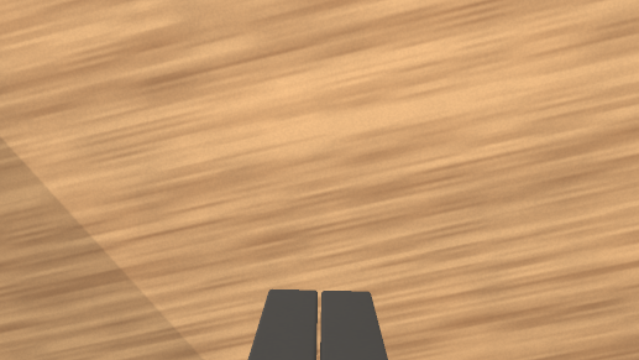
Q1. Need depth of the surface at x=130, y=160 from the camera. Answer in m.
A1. Approximately 0.241 m

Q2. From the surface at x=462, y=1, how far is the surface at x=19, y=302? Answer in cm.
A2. Approximately 18.3 cm

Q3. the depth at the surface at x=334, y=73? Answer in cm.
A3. Approximately 23.2 cm

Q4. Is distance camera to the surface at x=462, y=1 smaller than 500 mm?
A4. Yes

